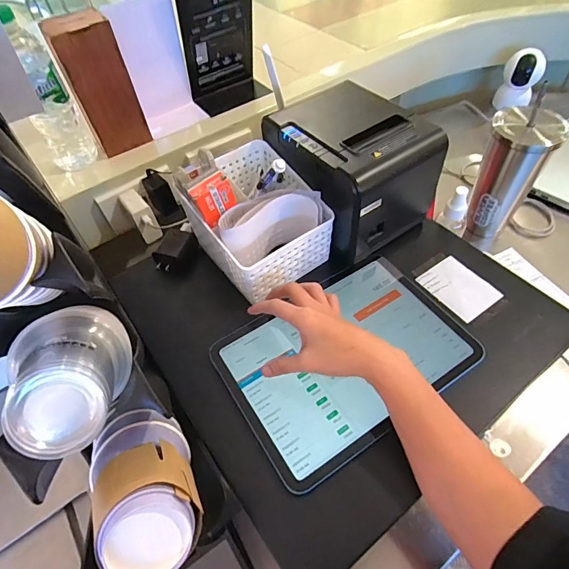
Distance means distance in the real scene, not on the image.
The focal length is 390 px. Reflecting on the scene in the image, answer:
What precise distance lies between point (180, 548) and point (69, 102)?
0.560 m

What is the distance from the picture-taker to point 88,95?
1.740ft

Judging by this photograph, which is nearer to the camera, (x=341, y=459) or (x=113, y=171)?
(x=341, y=459)

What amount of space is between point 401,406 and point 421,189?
0.962 ft

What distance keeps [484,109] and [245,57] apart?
0.613 meters

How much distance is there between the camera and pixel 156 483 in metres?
0.284

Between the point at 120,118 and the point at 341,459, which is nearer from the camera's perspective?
the point at 341,459

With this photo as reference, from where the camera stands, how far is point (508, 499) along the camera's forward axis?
0.299m

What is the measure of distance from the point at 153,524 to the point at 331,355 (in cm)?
18.7

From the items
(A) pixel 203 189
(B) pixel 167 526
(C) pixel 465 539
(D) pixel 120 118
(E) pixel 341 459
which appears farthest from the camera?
(D) pixel 120 118

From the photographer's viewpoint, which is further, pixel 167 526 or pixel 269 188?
pixel 269 188

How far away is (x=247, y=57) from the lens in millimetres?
672

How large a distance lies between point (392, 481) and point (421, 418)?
72mm

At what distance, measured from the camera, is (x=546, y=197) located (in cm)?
69.5

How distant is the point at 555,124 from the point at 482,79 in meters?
0.487

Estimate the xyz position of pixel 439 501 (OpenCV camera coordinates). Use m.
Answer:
(0.127, 0.177, 0.320)

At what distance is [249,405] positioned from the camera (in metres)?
0.394

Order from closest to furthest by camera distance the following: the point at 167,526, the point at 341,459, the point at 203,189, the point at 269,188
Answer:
the point at 167,526, the point at 341,459, the point at 203,189, the point at 269,188

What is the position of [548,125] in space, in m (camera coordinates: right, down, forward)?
(0.346, -0.209, 0.514)

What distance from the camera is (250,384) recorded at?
0.407 meters

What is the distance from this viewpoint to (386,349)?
1.131ft

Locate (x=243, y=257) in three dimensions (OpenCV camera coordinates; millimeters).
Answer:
(-48, -31, 448)

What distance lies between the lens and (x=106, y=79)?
1.724ft
